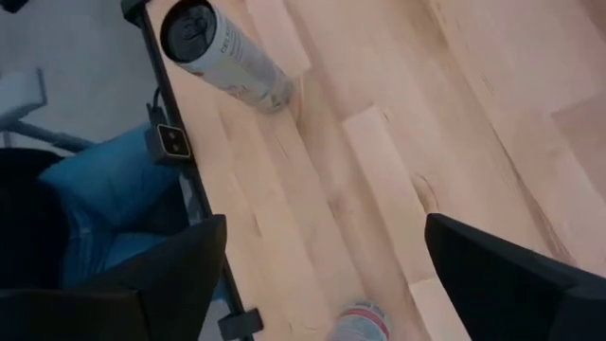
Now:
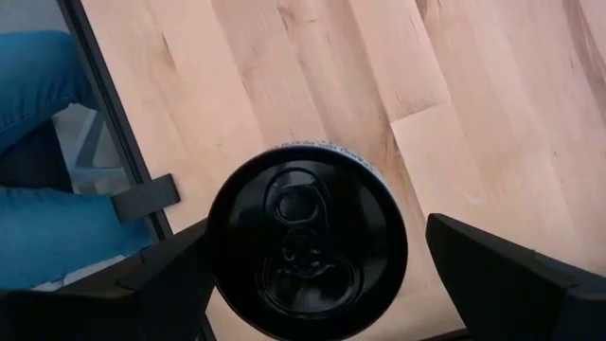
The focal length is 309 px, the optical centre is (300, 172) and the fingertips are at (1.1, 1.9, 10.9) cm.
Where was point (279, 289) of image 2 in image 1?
out of view
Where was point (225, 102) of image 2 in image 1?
[295, 264]
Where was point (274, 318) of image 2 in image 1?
out of view
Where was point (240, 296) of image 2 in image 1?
out of view
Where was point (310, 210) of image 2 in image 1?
out of view
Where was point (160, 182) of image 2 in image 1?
[250, 314]
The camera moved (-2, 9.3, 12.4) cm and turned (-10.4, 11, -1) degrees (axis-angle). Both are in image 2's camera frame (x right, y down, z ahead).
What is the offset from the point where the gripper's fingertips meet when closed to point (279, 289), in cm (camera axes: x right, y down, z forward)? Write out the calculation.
In image 1: out of view, so can't triangulate
Depth by eye ~ 9.3 cm
Right of the camera = (x - centre x) * depth / focal length = (279 - 300) * 9.3 / 309 = -0.6 cm
Down from the camera = (y - centre y) * depth / focal length = (289 - 172) * 9.3 / 309 = 3.5 cm
Offset = (right, down, depth) - fingertips = (-0.6, 3.5, 9.3) - (1.1, 1.9, 10.9) = (-1.7, 1.6, -1.6) cm
Between the fingers? yes
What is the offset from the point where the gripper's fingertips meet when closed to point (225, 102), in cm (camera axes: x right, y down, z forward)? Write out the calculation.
In image 1: (295, 264)
Lens distortion: small
Corrected for the turn = (295, 264) rotated by (10.4, -11, 1) degrees = (235, 206)
Disparity in y = 206 - 102 = 104 px
Pixels from centre = 206 - 172 = 34 px
Depth = (focal length * move down - pixels from centre * move ahead) / disparity = (309 * 9.3 - 34 * 12.4) / 104 = (2873.7 - 421.6) / 104 = 2452.1 / 104 = 23.6 cm
Right of the camera = (x - centre x) * depth / focal length = (225 - 300) * 23.6 / 309 = -5.7 cm
Down from the camera = (y - centre y) * depth / focal length = (102 - 172) * 23.6 / 309 = -5.3 cm
Offset = (right, down, depth) - fingertips = (-5.7, -5.3, 23.6) - (1.1, 1.9, 10.9) = (-6.8, -7.2, 12.7) cm
Between the fingers? no
